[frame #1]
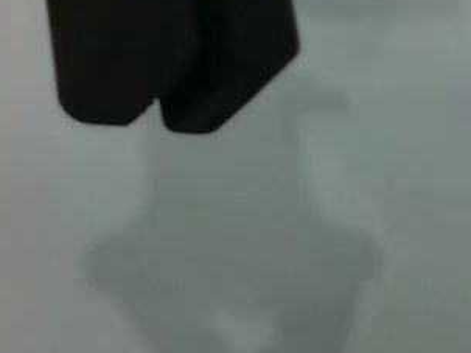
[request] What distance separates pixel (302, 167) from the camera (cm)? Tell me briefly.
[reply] That's 31.9 cm.
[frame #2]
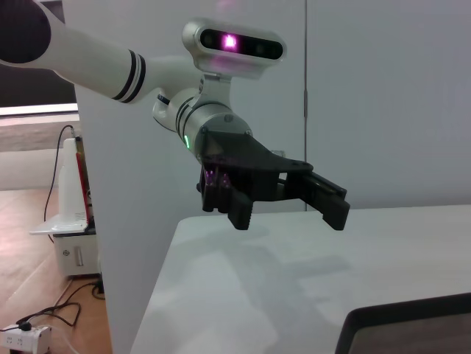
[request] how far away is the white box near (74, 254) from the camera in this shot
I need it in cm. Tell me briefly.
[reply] Roughly 228.3 cm from the viewpoint.
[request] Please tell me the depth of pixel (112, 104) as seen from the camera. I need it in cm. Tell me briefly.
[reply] 72.2 cm from the camera.
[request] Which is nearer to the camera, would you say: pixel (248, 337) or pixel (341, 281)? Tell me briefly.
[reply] pixel (248, 337)
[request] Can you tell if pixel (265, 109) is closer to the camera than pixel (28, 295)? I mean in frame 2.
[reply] yes
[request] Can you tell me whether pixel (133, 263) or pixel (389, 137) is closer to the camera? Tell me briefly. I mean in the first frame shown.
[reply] I'd say pixel (133, 263).
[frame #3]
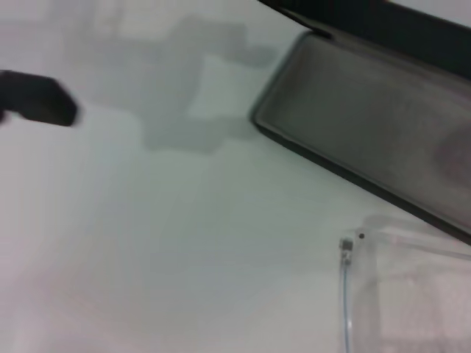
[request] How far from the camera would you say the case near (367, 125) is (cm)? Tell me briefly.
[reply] I'd say 23.6 cm.
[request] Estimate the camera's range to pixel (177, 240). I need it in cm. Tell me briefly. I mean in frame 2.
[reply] Depth: 63.5 cm.
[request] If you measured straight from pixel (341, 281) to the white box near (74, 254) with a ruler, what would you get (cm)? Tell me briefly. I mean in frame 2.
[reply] It's about 203.6 cm.
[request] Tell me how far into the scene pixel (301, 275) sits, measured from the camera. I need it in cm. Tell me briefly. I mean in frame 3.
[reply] 22.8 cm from the camera.
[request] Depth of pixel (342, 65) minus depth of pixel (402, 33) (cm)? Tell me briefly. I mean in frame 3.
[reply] The gap is 7.8 cm.
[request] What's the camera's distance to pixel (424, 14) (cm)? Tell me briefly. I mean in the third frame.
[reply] Roughly 16.8 cm.
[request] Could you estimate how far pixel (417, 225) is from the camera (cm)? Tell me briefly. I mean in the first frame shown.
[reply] Pixel (417, 225) sits about 31.8 cm away.
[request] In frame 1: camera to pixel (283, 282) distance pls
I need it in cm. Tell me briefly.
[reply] I'd say 29.0 cm.
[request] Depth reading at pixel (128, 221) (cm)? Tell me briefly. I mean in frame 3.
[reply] 27.3 cm from the camera.
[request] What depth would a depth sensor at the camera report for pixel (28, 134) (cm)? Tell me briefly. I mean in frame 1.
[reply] 29.7 cm.
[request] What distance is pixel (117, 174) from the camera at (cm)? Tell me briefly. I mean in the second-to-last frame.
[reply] The depth is 75.6 cm.
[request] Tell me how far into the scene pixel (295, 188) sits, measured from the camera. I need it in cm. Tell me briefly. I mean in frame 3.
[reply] Somewhere near 24.4 cm.
